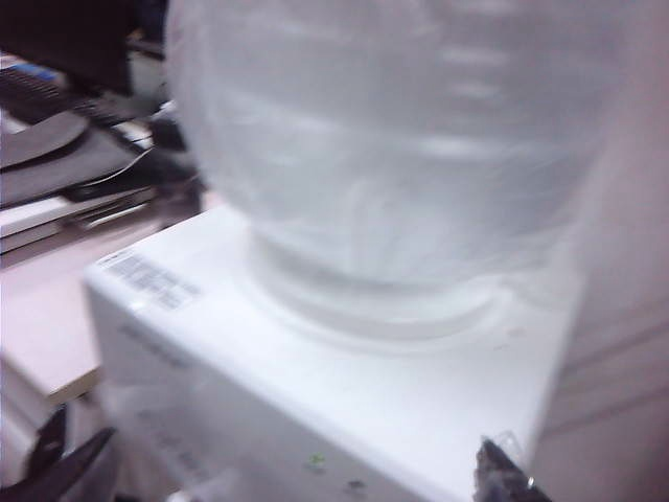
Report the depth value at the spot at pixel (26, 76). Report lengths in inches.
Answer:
About 40.2in.
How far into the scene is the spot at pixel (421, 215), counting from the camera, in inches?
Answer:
Roughly 8.9in from the viewpoint.
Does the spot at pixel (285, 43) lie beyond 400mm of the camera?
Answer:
No
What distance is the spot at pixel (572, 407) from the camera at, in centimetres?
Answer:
Estimated at 48.6cm.
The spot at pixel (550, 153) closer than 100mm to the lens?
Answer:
No
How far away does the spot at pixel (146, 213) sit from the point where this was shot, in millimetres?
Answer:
Roughly 796mm.
